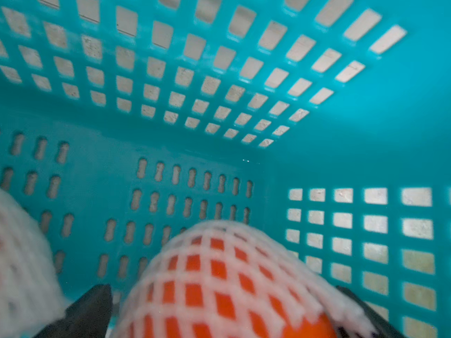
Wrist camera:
Is the gap between the fingertips and the blue basket at column 319, row 89 smaller than 100 millimetres? yep
